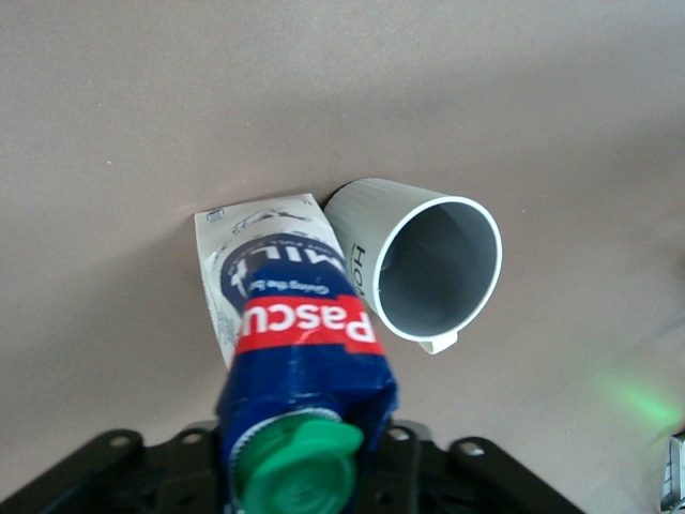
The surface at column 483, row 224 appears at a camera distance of 0.228 meters.
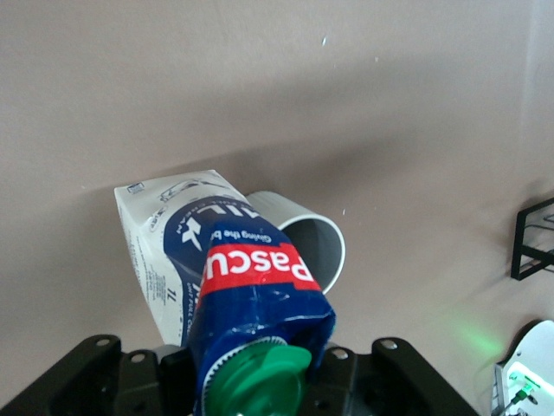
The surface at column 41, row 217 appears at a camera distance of 0.270 meters.
